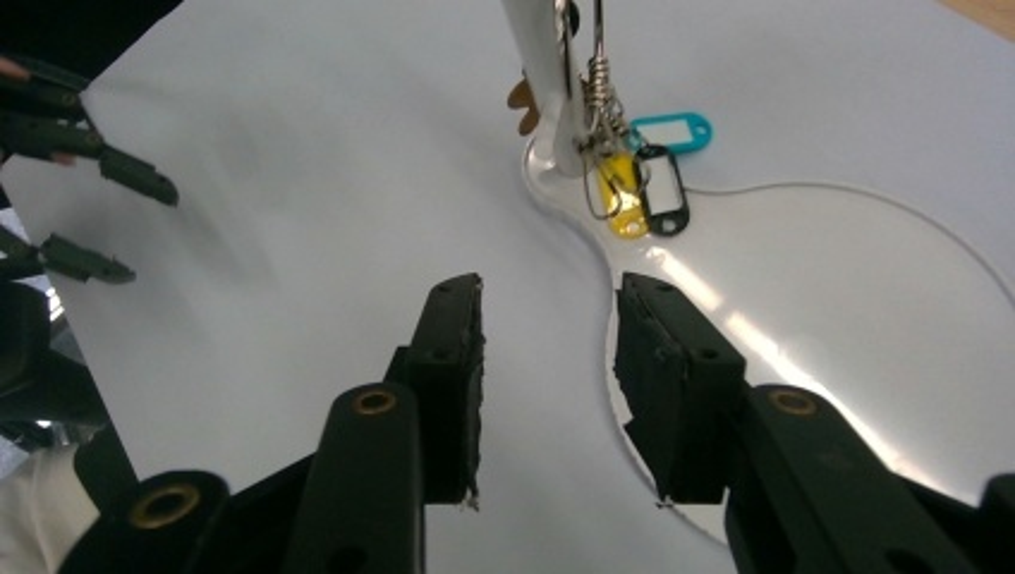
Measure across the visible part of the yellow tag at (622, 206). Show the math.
Actual size ≈ 4.1 cm
Opposite edges: (612, 157), (629, 236)
Size in pixels = √((629 - 612)² + (236 - 157)²) = 81 px
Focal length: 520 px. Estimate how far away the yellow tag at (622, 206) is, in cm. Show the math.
Distance = focal length × actual size / size in pixels = 520 × 4.1 / 81 = 26.3 cm
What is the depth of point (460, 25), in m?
0.333
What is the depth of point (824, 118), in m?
0.257
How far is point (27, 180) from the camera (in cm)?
40.6
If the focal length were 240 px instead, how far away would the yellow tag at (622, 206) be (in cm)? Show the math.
Distance = focal length × actual size / size in pixels = 240 × 4.1 / 81 = 12.1 cm
